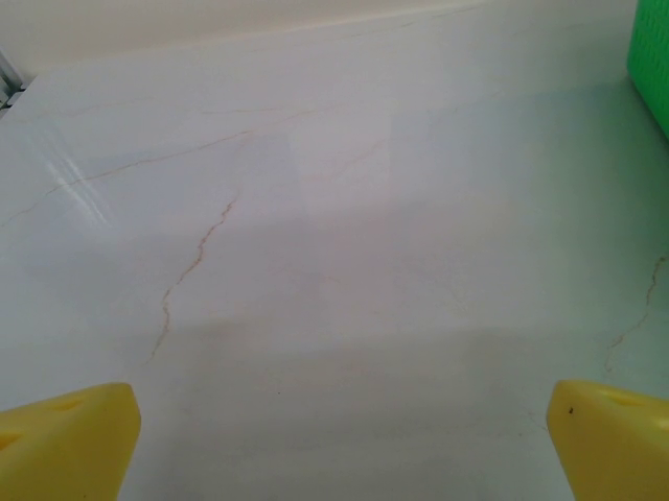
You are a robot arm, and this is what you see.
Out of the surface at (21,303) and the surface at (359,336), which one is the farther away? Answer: The surface at (21,303).
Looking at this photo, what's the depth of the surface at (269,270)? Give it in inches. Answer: 7.8 inches.
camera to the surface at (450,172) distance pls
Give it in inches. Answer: 8.9 inches.
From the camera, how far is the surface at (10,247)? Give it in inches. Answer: 9.1 inches.
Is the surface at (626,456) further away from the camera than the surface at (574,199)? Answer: No.
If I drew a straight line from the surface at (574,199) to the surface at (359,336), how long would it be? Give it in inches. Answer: 5.1 inches.
